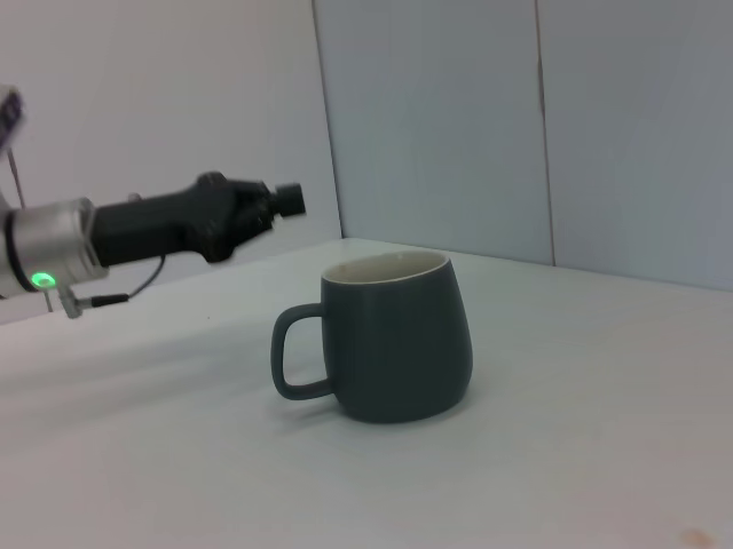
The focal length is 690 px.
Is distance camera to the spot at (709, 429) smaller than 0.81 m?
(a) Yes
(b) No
(a)
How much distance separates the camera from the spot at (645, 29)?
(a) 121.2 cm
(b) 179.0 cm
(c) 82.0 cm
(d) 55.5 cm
(d)
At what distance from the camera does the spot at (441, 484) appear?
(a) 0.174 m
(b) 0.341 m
(b)
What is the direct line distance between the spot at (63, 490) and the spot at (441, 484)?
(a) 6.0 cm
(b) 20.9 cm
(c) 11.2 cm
(b)
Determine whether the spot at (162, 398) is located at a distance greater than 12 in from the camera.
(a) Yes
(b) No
(a)
